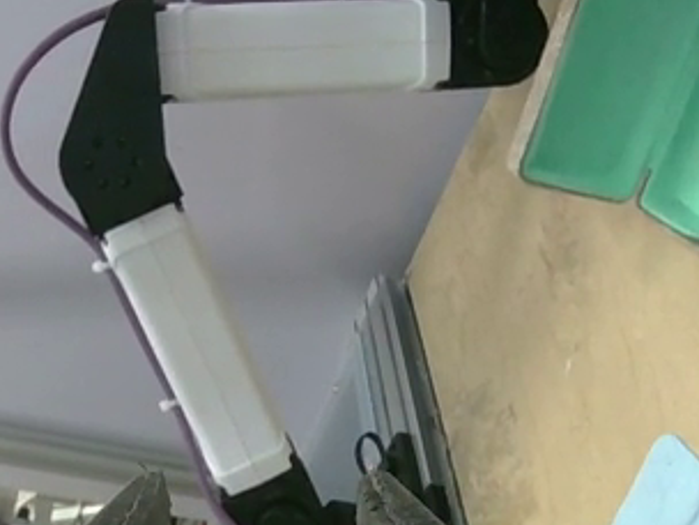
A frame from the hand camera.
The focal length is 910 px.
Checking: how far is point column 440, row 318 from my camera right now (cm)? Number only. 73.2
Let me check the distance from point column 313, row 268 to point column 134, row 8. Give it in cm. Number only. 38.1
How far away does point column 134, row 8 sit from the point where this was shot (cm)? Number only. 51.7
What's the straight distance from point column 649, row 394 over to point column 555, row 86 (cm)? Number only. 15.7
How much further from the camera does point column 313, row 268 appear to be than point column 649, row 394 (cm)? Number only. 40.3
